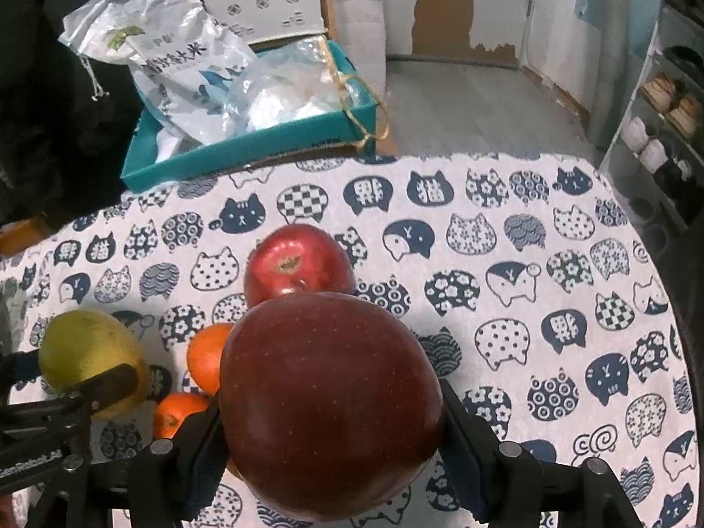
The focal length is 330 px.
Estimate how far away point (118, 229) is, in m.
0.259
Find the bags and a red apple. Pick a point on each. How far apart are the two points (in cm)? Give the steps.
Bags: pixel (291, 88), depth ≈ 36.0 cm
Red apple: pixel (299, 267), depth ≈ 17.5 cm
Gap in the image plane ≈ 26.5 cm
Depth gap = 36.0 − 17.5 = 18.5 cm
Total distance = √(gap in the image plane² + depth gap²) = √(26.5² + 18.5²) = 32.3 cm
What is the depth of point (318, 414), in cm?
6.7
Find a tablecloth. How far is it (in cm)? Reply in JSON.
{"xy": [533, 288], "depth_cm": 21.1}
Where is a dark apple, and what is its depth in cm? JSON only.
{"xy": [330, 409], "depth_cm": 6.8}
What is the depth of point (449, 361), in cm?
20.0
